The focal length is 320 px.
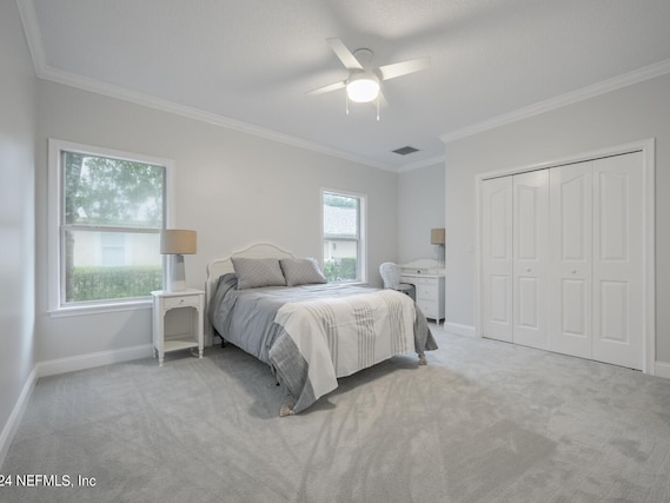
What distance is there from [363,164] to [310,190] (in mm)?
1203

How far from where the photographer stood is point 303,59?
2.66 meters

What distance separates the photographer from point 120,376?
2860 mm

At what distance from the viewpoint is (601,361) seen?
3.03 metres

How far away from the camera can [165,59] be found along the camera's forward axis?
272cm

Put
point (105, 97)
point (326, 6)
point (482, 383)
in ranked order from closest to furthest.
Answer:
point (326, 6)
point (482, 383)
point (105, 97)

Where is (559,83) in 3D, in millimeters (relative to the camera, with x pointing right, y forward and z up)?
(2101, 2945, 1571)

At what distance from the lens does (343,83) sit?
259 centimetres

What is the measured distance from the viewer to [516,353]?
10.9ft

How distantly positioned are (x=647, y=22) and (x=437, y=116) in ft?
5.93

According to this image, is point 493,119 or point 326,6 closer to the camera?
point 326,6

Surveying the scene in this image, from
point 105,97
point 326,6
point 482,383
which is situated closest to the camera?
point 326,6

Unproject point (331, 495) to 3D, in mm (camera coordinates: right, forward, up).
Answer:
(-13, 1436, -1079)

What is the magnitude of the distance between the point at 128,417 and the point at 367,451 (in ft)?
5.17

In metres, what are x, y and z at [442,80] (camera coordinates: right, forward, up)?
(0.99, 2.93, 1.56)

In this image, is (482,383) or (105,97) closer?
(482,383)

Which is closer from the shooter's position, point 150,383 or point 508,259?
point 150,383

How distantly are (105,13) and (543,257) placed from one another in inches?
170

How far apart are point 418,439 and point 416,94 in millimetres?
2982

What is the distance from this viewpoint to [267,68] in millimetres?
2823

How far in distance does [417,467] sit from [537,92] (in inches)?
135

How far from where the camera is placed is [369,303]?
275 cm

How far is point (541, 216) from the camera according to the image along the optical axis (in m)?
3.45
